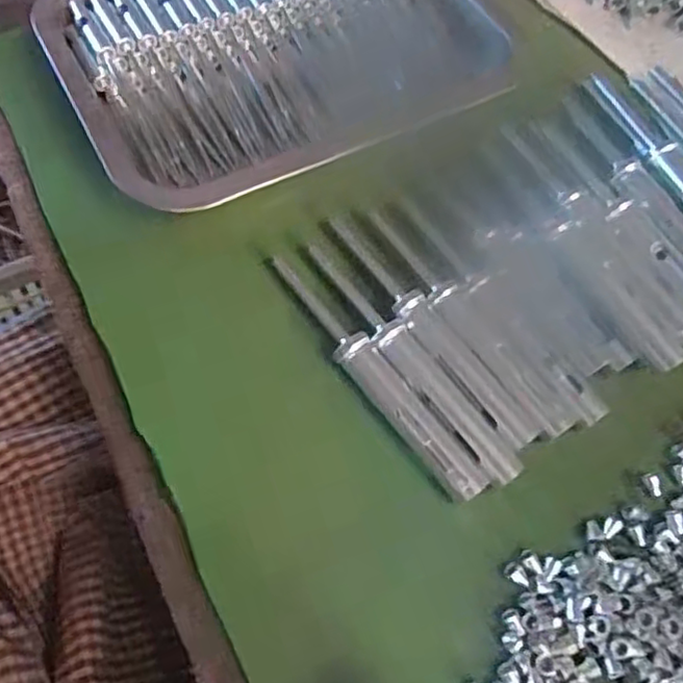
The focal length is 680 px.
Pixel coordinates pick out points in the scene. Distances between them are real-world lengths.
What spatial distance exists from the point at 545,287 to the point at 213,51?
0.24 metres

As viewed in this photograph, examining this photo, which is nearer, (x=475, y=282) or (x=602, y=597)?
(x=602, y=597)

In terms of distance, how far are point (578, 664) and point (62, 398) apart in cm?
31.2

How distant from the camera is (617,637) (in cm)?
30.7

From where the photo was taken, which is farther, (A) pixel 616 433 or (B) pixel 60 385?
(B) pixel 60 385

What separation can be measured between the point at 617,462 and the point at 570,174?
150mm

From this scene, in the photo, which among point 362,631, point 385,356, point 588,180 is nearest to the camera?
point 362,631

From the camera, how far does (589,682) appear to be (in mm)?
299

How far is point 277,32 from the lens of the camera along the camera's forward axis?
41.5cm

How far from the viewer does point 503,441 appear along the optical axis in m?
0.33

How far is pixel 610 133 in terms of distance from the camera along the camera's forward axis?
392 mm

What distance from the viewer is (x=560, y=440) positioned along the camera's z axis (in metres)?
0.34

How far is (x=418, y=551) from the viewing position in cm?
31.6

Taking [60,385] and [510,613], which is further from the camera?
[60,385]

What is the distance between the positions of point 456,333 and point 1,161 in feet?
0.87

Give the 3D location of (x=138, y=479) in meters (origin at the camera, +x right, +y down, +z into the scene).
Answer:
(-0.092, 0.062, 0.306)

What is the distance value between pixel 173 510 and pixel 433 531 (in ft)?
0.38

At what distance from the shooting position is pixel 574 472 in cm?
33.9

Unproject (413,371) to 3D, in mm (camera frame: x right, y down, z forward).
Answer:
(33, 13, 332)

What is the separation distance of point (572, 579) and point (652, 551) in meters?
0.04

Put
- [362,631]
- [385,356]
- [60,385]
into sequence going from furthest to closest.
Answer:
[60,385], [385,356], [362,631]

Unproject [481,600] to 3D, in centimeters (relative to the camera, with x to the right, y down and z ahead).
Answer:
(5.7, 10.8, 30.8)

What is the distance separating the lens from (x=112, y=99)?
1.227 ft
